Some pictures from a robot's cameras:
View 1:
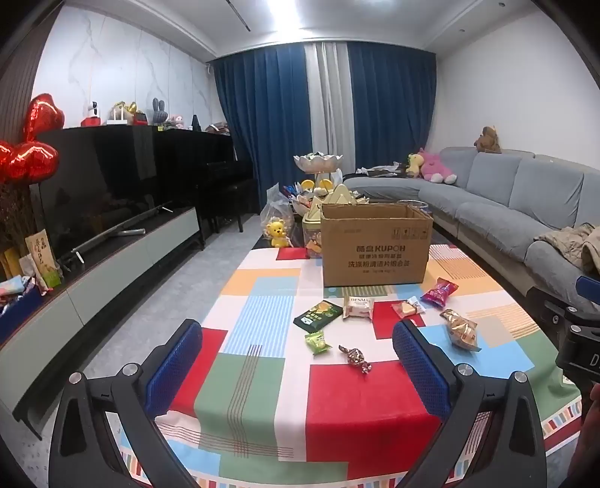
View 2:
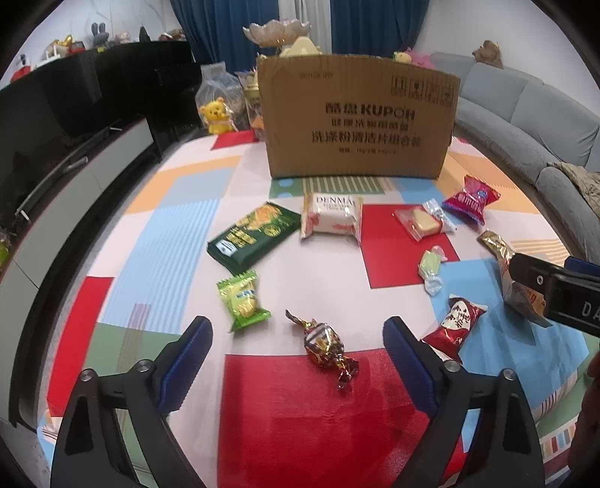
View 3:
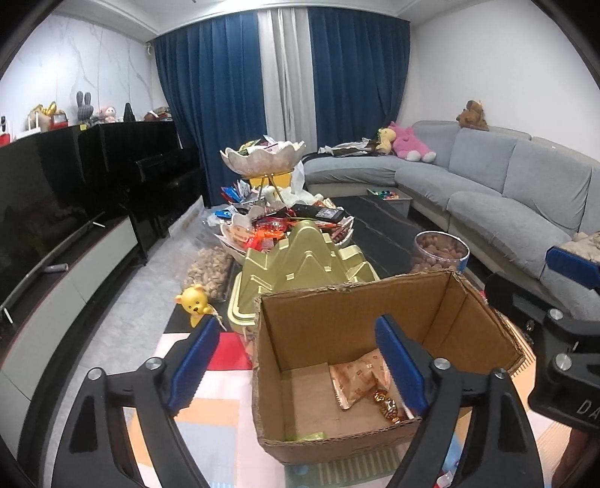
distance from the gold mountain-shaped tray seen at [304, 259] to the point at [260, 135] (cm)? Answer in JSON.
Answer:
{"answer_cm": 234.9}
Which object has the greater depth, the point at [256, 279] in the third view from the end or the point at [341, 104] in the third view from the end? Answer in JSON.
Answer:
{"answer": "point at [341, 104] in the third view from the end"}
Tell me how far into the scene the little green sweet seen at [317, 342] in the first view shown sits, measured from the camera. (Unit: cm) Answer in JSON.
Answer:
{"answer_cm": 32.8}
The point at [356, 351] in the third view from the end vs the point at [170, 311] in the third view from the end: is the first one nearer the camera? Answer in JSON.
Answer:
{"answer": true}
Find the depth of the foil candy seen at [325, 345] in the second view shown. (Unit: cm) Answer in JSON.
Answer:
{"answer_cm": 12.4}
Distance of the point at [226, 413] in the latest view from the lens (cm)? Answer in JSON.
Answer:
{"answer_cm": 24.7}
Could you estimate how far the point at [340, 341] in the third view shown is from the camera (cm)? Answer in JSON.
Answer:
{"answer_cm": 27.0}
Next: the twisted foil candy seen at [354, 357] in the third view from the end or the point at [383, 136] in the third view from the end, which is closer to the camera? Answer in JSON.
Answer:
{"answer": "twisted foil candy seen at [354, 357] in the third view from the end"}
